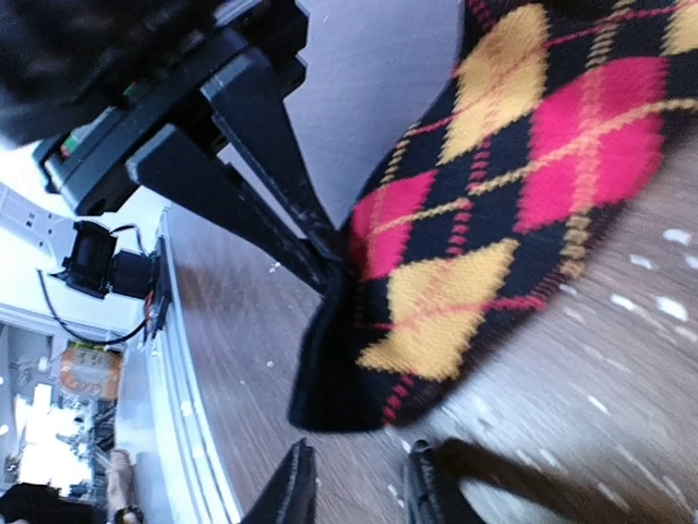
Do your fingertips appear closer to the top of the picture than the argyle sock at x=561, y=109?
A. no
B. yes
A.

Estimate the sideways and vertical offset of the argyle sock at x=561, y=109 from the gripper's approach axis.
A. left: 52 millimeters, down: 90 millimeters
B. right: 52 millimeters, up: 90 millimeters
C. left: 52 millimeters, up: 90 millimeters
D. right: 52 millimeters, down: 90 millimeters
B.

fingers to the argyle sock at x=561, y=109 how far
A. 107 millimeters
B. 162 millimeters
A.

